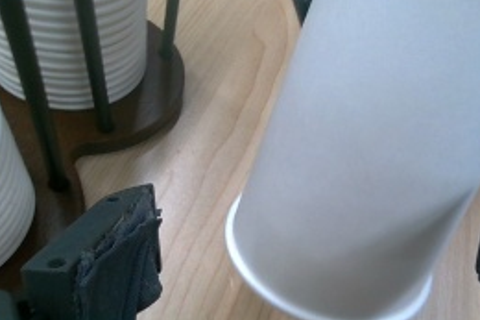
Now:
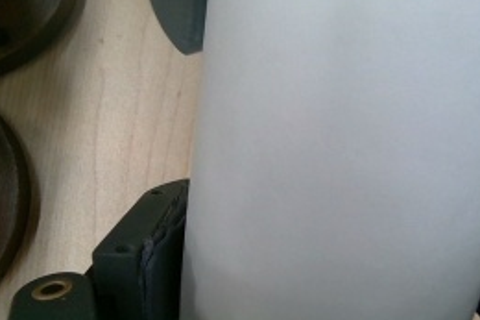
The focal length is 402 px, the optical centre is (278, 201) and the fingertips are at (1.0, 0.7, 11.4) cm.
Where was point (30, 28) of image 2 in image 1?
[131, 128]
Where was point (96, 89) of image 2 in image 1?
[163, 184]
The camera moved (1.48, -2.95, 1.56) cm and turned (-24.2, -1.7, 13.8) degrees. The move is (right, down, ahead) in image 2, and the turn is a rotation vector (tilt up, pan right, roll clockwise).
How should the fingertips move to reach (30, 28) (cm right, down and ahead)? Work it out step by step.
Same point in image 1: (131, 128)
Lens distortion: small
Corrected for the turn = (131, 128) rotated by (24.2, 1.7, -13.8) degrees = (84, -25)
Shift in x = 84 - 30 = 54 px
Pixels from centre = 84 - 278 = -194 px
Depth = (focal length × move right - pixels from centre × move ahead) / shift = (402 × 1.48 - (-194) × 1.56) / 54 = (594.96 - (-302.64)) / 54 = 897.6 / 54 = 16.6 cm
Right of the camera ≈ -10.4 cm
Down from the camera ≈ -7.2 cm
From the fingertips = (right, down, depth) - fingertips = (-10.4, -7.2, 16.6) - (1.0, 0.7, 11.4) = (-11.4, -7.9, 5.2) cm
Between the fingers? no
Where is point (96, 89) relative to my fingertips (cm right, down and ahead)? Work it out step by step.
Same point in image 1: (163, 184)
Lens distortion: small
Corrected for the turn = (163, 184) rotated by (24.2, 1.7, -13.8) degrees = (143, 34)
Shift in y = 34 - 89 = -55 px
Pixels from centre = 34 - 201 = -167 px
Depth = (focal length × move down - pixels from centre × move ahead) / shift = (402 × (-2.95) - (-167) × 1.56) / (-55) = (-1185.9 - (-260.52)) / (-55) = -925.38 / (-55) = 16.8 cm
Right of the camera = (x - centre x) × depth / focal length = (96 - 278) × 16.8 / 402 = -7.6 cm
Down from the camera = (y - centre y) × depth / focal length = (89 - 201) × 16.8 / 402 = -4.7 cm
From the fingertips = (right, down, depth) - fingertips = (-7.6, -4.7, 16.8) - (1.0, 0.7, 11.4) = (-8.6, -5.4, 5.4) cm
Between the fingers? no
